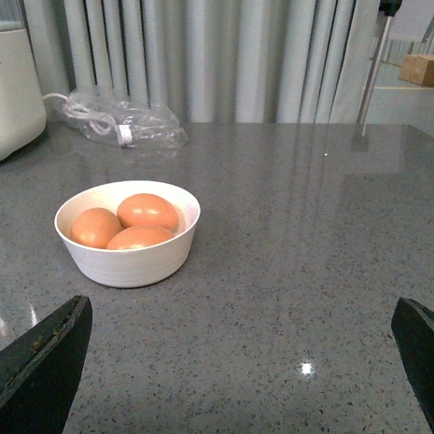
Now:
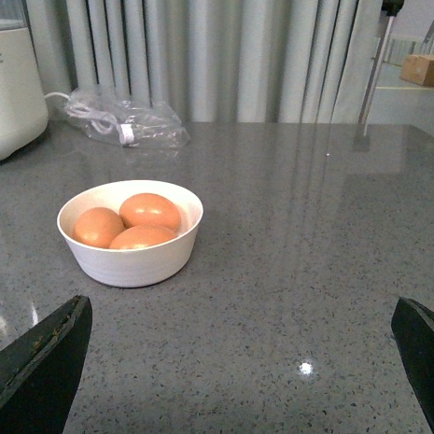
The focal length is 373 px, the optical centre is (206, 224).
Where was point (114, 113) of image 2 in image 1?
[112, 114]
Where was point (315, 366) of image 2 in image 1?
[311, 365]
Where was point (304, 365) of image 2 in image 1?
[301, 364]
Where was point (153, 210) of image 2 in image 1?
[151, 210]
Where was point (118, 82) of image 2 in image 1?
[116, 83]
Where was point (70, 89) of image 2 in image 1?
[68, 90]
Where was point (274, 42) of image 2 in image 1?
[272, 42]
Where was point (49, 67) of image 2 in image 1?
[47, 68]
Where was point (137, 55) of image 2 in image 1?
[135, 56]
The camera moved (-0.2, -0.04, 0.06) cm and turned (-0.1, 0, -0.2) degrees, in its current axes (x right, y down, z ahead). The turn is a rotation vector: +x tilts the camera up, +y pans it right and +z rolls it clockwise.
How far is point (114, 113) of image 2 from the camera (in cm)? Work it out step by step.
In image 1: (112, 114)
Lens distortion: small
Corrected for the turn = (112, 114) rotated by (0.1, 0, 0.2) degrees = (112, 113)
Shift in x = 112 - 114 = -2 px, too small to triangulate
Depth by eye ~ 61.4 cm
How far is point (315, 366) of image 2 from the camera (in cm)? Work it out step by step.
In image 1: (311, 365)
Lens distortion: small
Corrected for the turn = (311, 365) rotated by (0.1, 0, 0.2) degrees = (310, 365)
Shift in x = 310 - 315 = -5 px, too small to triangulate
Depth by eye ~ 23.2 cm
